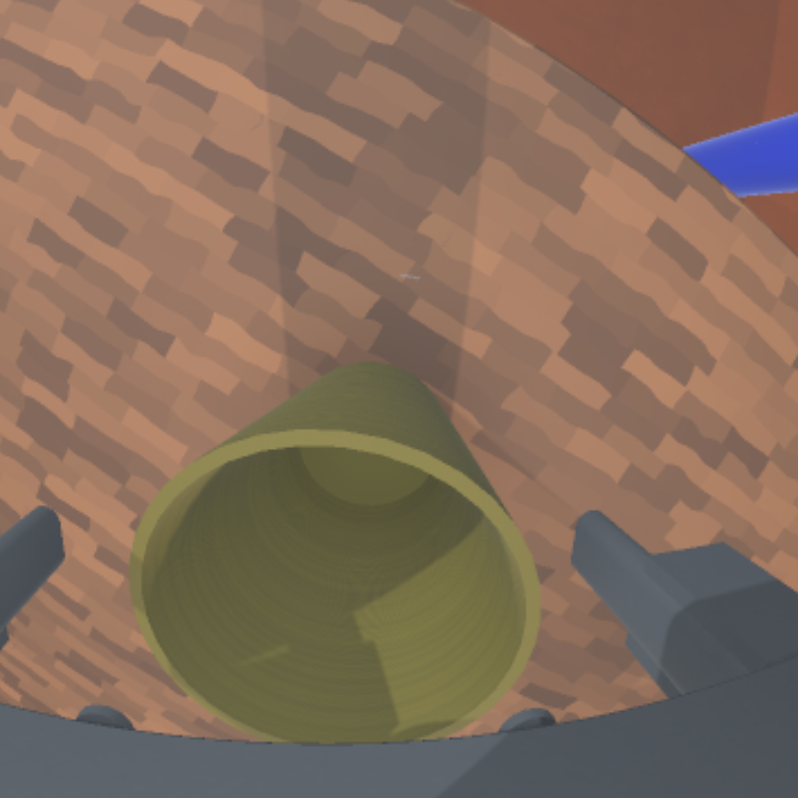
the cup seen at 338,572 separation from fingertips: 8.4 cm
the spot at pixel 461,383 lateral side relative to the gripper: right
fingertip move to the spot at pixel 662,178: 12.7 cm to the right; 9.1 cm up; 8.8 cm forward
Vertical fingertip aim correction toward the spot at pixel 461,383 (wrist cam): up
